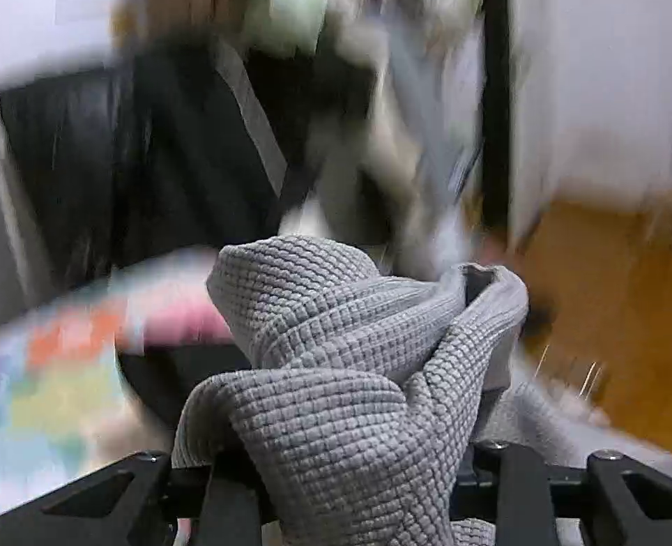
Guess how far the spot at pixel [392, 239] is from the lens. Report lengths in centimetres. No need to be exact. Answer: ~165 centimetres
Guess how far the spot at pixel [638, 139] is from the lens. Report lengths in centimetres. No need to be exact. Answer: ~241 centimetres
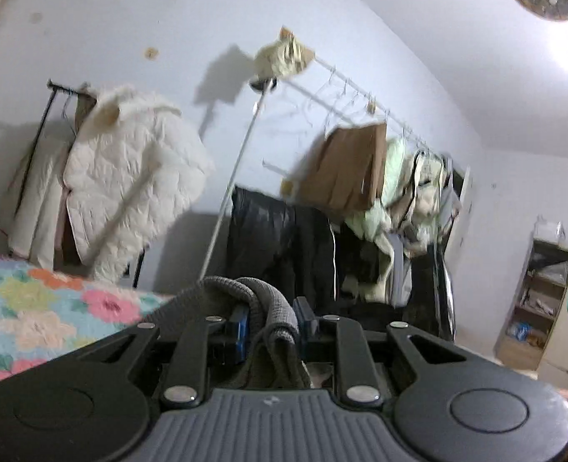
Guess how far the spot at pixel [221, 239] is from the lens. Report lengths in centimetres. No need to be exact. Answer: ~126 centimetres
Guess how far the spot at pixel [161, 429] is from the lens. Report lengths in centimetres. No need to be exact. Answer: ~5 centimetres
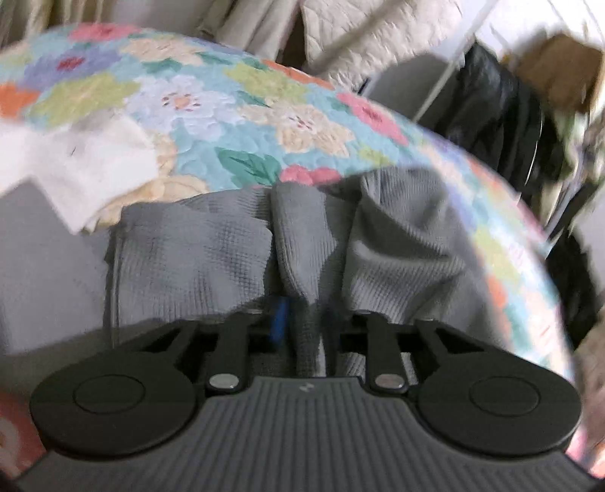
Guess how far the spot at pixel [213, 117] is from the lens. Report lengths in centimetres. No need to be exact. Answer: ~25 centimetres
Guess how far the spot at pixel [464, 97] is from the lens. Report lengths in centimetres. No need to be exact. Answer: ~82 centimetres
